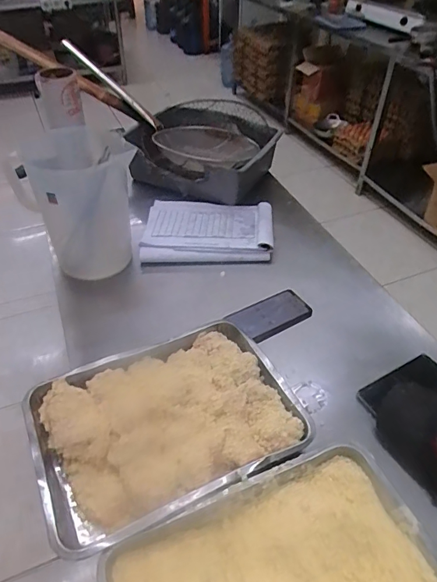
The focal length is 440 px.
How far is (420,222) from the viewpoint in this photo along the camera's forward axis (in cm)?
253.2

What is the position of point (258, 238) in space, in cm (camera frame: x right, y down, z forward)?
(9.7, -12.7, 105.5)

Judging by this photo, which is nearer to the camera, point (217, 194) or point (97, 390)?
point (97, 390)

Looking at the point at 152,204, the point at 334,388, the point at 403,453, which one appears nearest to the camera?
the point at 403,453

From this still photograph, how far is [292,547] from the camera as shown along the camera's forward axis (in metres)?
0.55

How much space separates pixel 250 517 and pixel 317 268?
574 mm

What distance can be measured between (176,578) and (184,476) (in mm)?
117

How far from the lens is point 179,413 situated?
672 mm

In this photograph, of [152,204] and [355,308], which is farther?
[152,204]

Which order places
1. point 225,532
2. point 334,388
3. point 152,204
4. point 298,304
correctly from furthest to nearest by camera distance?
point 152,204
point 298,304
point 334,388
point 225,532

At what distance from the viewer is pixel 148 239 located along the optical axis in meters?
1.05

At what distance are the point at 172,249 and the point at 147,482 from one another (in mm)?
558

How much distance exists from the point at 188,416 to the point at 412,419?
1.125 ft

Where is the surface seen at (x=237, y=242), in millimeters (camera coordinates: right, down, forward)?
(45, -116, 1043)

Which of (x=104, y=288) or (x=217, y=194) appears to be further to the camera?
(x=217, y=194)

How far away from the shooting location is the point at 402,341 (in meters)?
0.86

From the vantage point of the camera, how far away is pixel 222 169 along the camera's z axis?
3.782 ft

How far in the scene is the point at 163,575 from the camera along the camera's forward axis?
0.53m

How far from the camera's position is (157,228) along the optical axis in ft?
3.56

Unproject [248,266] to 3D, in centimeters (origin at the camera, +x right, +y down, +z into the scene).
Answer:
(6.9, -5.6, 100.6)

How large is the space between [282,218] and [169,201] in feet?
1.06

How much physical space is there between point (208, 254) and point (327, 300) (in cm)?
29.0

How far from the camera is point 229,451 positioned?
0.63 m
